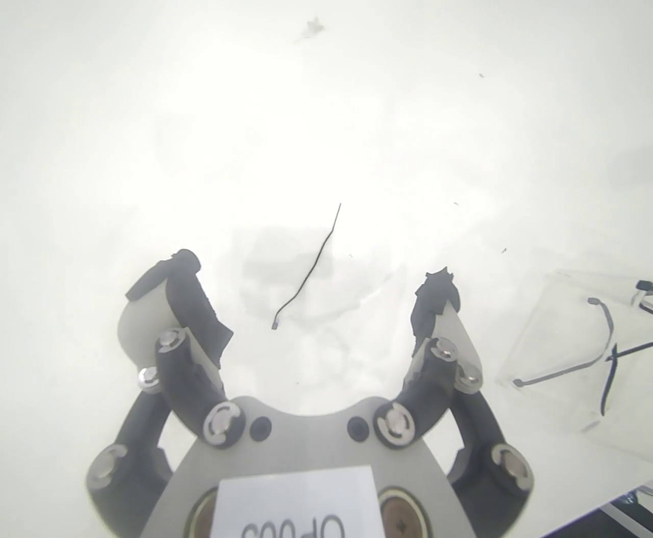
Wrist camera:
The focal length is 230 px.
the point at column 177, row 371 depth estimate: 68 mm.
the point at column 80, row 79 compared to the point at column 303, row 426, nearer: The point at column 303, row 426.
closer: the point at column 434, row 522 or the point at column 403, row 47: The point at column 434, row 522.
